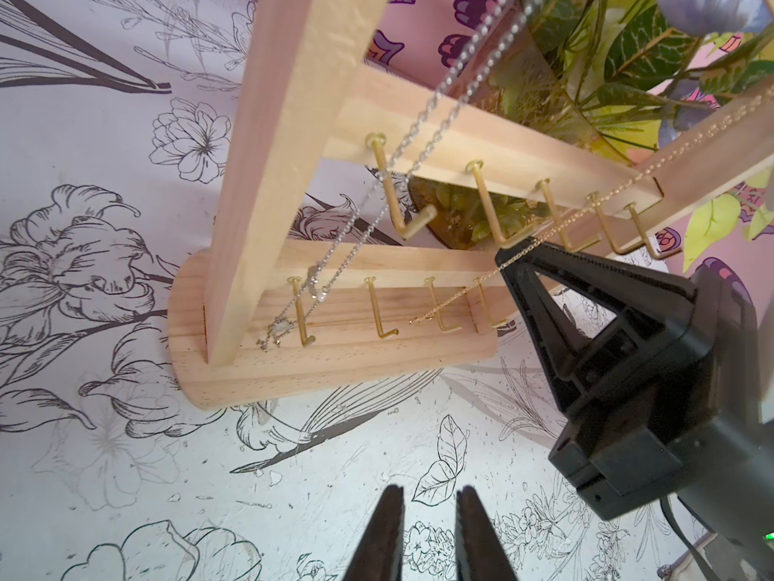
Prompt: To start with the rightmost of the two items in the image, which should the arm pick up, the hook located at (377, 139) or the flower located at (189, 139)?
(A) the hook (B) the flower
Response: A

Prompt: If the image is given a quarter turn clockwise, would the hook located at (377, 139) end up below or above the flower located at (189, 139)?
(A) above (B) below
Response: B

